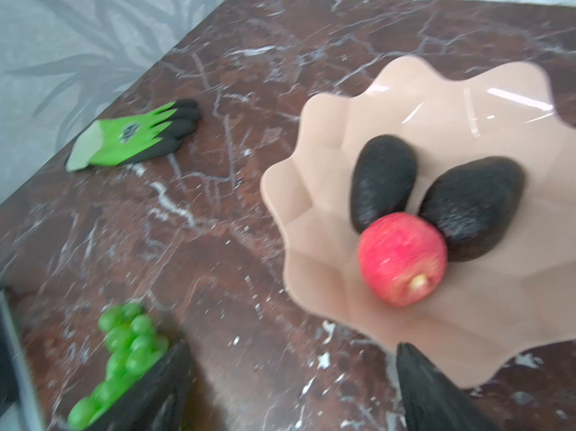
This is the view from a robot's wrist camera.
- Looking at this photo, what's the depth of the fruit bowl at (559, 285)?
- 6.0 inches
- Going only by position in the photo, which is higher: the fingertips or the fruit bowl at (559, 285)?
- the fruit bowl at (559, 285)
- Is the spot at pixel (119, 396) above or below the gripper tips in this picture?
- below
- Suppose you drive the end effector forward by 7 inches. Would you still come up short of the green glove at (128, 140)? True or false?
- true
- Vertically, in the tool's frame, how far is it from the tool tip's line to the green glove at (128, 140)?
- up 0.2 inches
